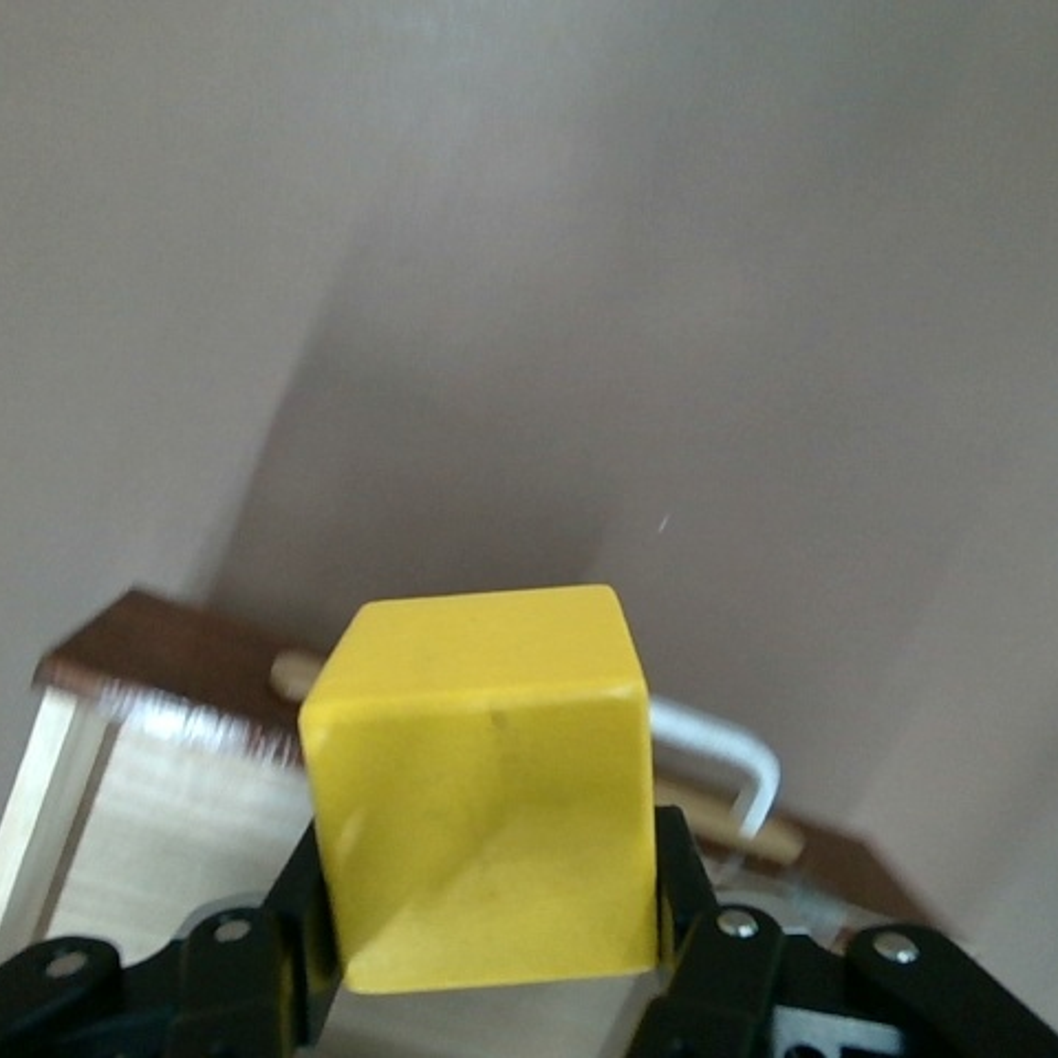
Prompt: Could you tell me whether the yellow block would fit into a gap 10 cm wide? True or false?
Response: True.

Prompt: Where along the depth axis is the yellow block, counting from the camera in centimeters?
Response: Estimated at 11.9 cm.

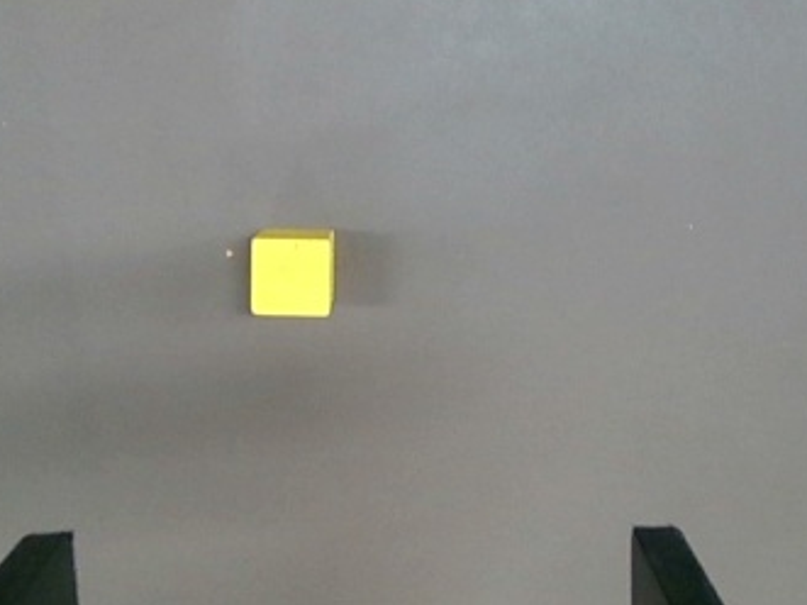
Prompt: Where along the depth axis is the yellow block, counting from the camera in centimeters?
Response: Estimated at 59.0 cm.

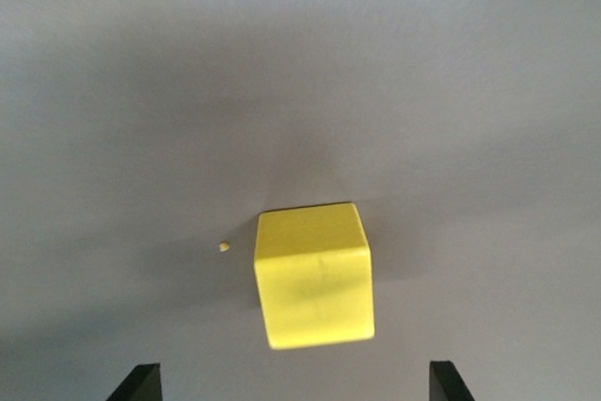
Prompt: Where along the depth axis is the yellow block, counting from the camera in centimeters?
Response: Estimated at 18.8 cm.

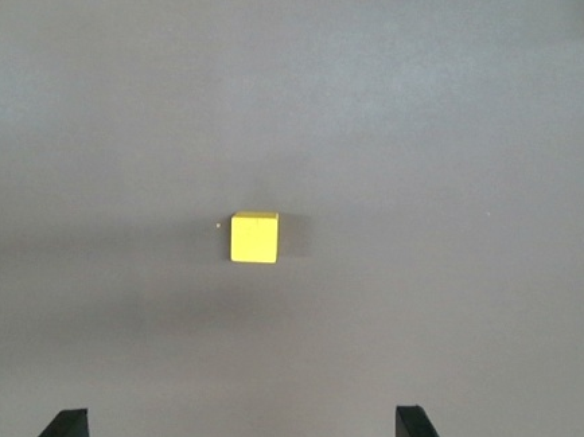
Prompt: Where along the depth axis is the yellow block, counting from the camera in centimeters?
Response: Estimated at 56.4 cm.

